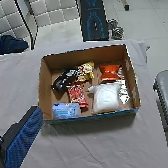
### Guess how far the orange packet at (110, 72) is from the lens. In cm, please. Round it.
approximately 57cm

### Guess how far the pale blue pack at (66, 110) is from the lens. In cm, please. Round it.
approximately 53cm

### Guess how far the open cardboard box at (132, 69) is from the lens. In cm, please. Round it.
approximately 51cm

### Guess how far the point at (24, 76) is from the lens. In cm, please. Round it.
approximately 70cm

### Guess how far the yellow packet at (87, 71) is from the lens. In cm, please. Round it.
approximately 61cm

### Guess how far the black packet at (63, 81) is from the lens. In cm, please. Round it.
approximately 60cm

